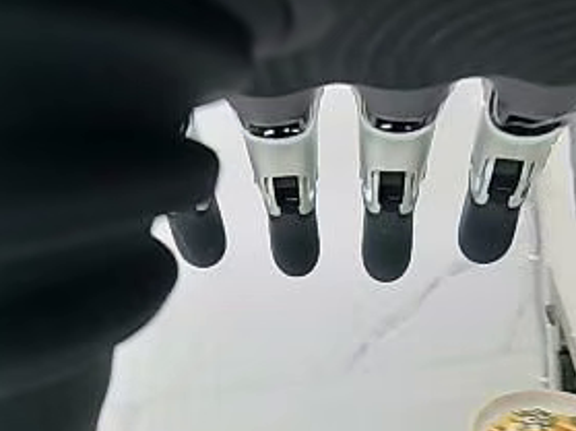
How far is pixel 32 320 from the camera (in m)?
0.06

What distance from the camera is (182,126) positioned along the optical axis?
0.07 meters

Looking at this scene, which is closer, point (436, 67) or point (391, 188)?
point (436, 67)

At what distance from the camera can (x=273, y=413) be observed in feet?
3.63

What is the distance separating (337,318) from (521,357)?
0.29m

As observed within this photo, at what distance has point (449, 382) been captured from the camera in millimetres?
1013

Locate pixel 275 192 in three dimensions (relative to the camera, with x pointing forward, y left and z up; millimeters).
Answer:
(164, 3, 5)

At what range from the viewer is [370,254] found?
191 millimetres

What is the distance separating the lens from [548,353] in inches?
37.13

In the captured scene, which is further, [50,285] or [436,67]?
[436,67]

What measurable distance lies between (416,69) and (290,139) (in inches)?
2.17

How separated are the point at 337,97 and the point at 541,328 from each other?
446 mm

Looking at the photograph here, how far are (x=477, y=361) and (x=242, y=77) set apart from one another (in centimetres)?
99.0

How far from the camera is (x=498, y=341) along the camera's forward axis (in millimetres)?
962

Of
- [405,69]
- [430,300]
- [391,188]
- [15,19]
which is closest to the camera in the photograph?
[15,19]

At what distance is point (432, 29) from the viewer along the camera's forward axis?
3.33 inches

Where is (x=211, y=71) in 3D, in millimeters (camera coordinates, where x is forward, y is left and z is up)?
(68, 7, 14)

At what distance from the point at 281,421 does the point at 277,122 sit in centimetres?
105.4

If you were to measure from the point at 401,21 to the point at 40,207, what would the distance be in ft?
0.16

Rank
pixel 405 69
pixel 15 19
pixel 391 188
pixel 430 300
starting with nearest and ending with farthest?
pixel 15 19 < pixel 405 69 < pixel 391 188 < pixel 430 300

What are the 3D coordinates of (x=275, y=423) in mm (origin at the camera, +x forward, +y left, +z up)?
(1120, 24, -371)

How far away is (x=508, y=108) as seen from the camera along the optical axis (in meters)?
0.12

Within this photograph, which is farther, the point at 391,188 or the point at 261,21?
the point at 391,188
